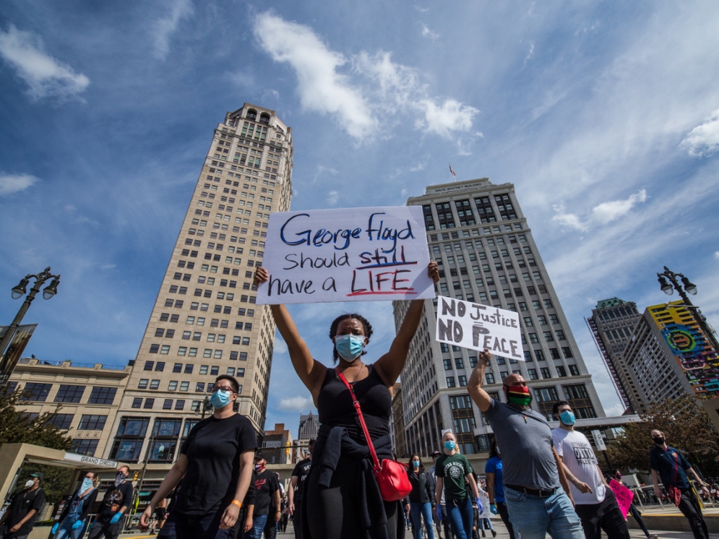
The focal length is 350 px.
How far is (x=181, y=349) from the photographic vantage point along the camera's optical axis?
176 feet

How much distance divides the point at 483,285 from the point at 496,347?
5768cm

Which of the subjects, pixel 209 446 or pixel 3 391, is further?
pixel 3 391

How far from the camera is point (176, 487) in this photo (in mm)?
4087

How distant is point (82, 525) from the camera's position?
7.51 m

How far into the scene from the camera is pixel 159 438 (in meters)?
46.9

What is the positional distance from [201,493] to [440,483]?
4441 mm

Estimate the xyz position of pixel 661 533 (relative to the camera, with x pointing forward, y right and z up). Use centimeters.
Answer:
(744, 663, -579)

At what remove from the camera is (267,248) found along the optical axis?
387 cm

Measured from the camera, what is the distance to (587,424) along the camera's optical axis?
43.9 meters

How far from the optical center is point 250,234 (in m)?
69.5

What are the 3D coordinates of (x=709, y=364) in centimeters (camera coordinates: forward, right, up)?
(6473, 6723, -1825)

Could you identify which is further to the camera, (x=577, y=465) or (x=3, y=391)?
(x=3, y=391)

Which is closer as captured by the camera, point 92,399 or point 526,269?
point 92,399

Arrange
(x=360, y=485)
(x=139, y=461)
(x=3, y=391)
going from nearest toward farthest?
(x=360, y=485)
(x=3, y=391)
(x=139, y=461)

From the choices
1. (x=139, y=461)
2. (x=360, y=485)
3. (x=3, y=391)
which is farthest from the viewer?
(x=139, y=461)

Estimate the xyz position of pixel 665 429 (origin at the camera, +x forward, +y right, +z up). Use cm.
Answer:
(2989, 2702, -1412)

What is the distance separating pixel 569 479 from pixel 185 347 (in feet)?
191

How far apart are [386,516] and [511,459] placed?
2176 mm

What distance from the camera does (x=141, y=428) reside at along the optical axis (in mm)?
46895

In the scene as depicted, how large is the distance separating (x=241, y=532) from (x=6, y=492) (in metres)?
12.0

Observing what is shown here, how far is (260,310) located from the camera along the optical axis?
5990 centimetres

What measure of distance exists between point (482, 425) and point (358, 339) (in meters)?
50.6
